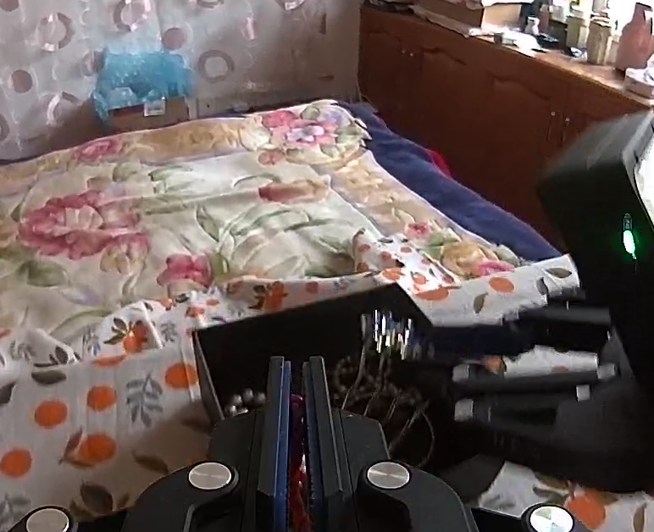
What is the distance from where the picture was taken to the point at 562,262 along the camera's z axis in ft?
1.444

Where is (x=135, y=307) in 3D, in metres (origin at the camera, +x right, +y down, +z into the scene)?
(-0.282, 0.063, 0.735)

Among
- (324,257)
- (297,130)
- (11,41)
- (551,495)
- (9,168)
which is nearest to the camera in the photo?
(551,495)

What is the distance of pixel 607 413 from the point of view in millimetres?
147

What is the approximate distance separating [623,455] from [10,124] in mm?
2084

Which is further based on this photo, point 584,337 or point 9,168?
point 9,168

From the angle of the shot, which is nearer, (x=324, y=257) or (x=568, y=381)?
(x=568, y=381)

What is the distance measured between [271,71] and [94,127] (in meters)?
0.760

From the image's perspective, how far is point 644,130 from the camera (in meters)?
0.150

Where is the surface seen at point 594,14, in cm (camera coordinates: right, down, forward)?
(93.9, -85.0, 148.0)

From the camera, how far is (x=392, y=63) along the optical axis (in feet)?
6.675

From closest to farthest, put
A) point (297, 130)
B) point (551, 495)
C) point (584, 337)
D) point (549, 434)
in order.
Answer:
point (549, 434) → point (584, 337) → point (551, 495) → point (297, 130)

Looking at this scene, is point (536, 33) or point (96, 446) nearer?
point (96, 446)

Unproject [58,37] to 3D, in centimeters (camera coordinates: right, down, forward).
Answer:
(-98.3, -83.6, 160.0)

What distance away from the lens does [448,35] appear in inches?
67.15

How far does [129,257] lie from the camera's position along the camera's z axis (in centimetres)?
88.3

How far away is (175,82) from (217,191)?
38.01 inches

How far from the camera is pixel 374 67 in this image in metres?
2.151

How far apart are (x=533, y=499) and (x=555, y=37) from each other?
5.915ft

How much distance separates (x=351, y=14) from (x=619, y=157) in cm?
223.3

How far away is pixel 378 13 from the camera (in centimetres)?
200.9

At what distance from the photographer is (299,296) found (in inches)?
29.79

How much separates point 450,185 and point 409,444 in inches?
39.36
